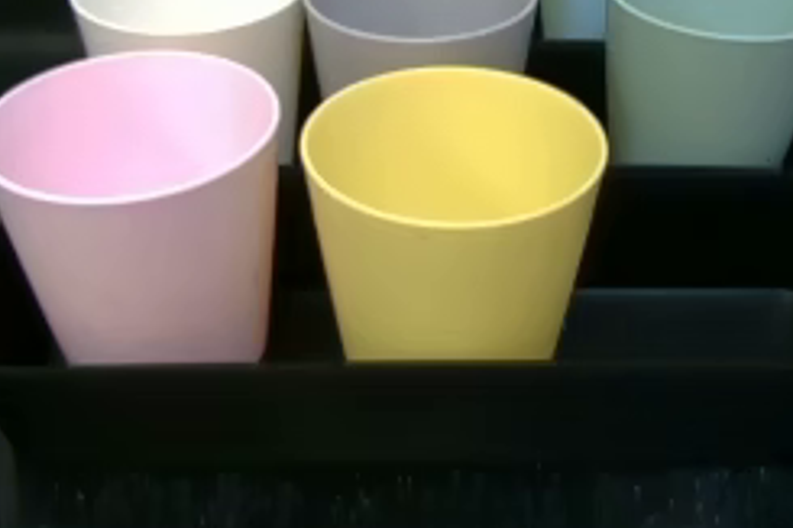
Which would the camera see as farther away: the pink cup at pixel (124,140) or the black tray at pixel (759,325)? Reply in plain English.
Between the pink cup at pixel (124,140) and the black tray at pixel (759,325), the object deeper in the scene is the black tray.
